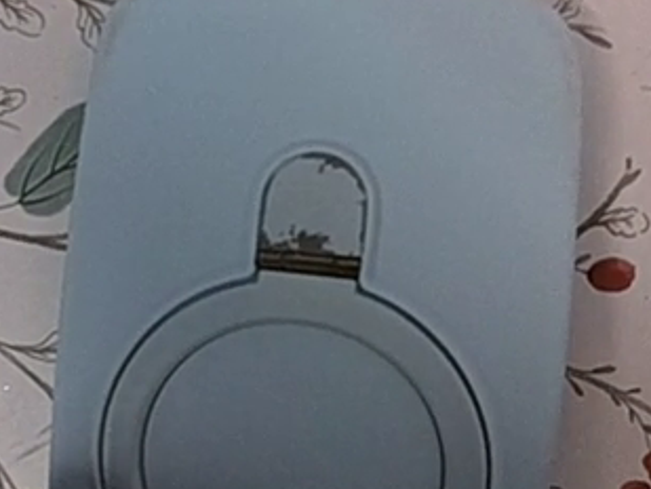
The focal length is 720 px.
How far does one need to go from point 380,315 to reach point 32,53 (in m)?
0.078

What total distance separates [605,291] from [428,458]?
0.040 metres

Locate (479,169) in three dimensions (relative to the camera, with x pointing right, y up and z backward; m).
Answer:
(0.022, 0.010, -0.099)

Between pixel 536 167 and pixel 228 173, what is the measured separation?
0.144 feet

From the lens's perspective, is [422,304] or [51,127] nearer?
[422,304]

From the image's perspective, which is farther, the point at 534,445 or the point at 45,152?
the point at 45,152

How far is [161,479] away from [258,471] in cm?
1.5

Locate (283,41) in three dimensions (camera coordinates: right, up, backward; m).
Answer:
(-0.006, 0.030, -0.102)

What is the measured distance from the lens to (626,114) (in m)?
0.110

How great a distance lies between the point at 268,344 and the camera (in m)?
0.099

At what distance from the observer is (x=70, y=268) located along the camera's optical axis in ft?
0.338

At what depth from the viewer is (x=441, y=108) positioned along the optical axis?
0.100 metres

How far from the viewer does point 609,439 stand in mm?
111

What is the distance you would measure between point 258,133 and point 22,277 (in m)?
0.054

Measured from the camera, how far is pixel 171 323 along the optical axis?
3.96 inches

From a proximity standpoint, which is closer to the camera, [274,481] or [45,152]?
[274,481]

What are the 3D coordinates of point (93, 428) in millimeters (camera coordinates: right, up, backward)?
(-34, -28, -101)

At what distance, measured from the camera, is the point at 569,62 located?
100mm

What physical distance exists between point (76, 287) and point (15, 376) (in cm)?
3.3

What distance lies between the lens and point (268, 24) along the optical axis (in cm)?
10.2

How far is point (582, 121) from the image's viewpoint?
0.362 feet
